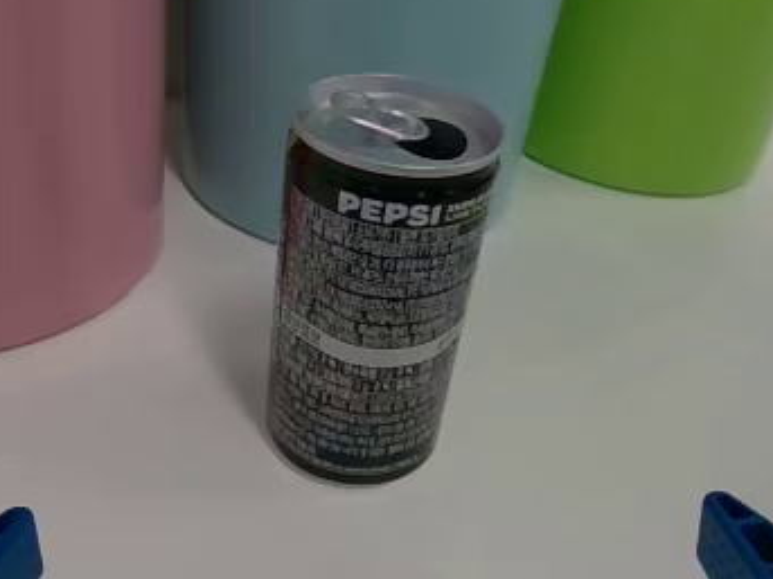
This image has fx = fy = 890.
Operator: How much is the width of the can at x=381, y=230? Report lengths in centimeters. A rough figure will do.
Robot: 5cm
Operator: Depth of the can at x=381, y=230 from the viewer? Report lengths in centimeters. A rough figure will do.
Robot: 20cm
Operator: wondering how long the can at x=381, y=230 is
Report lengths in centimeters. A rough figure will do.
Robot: 11cm
